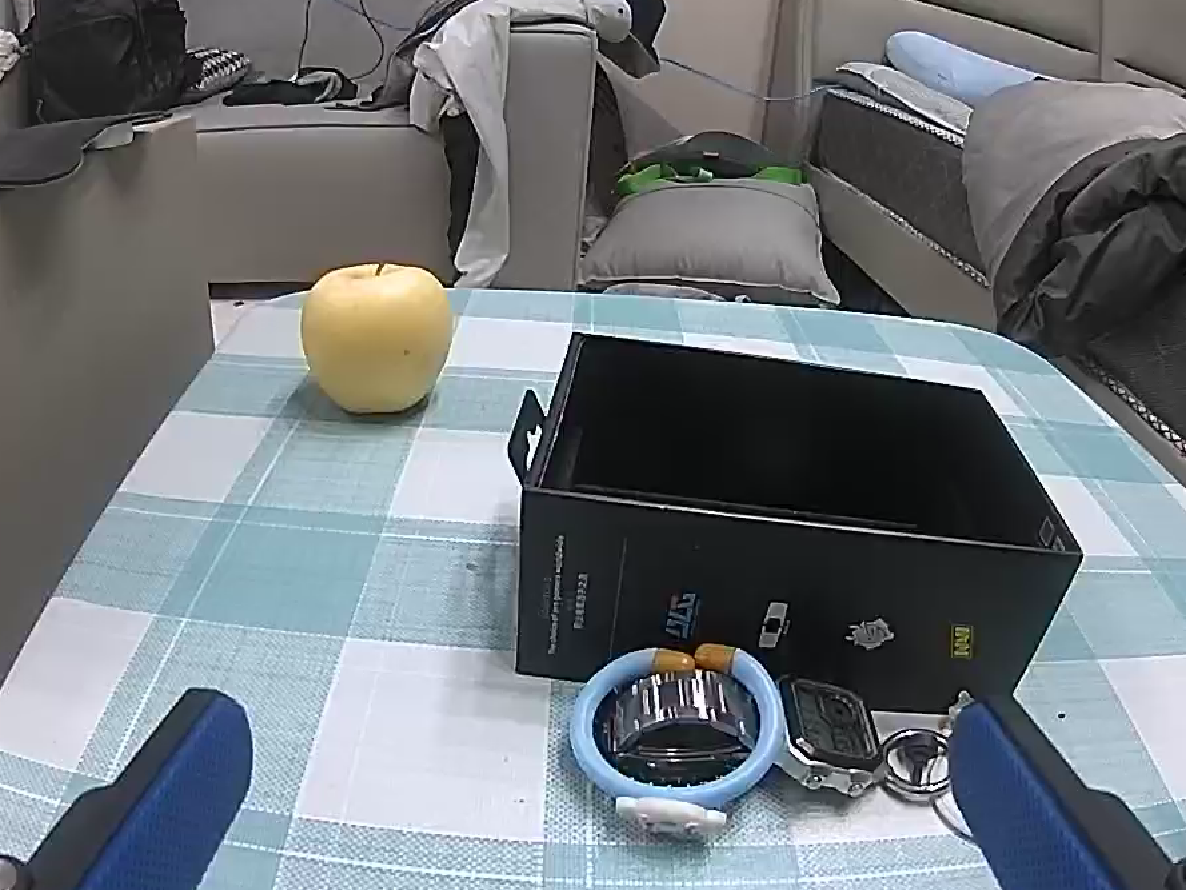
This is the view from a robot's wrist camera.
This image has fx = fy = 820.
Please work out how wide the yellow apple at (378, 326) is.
0.072 meters
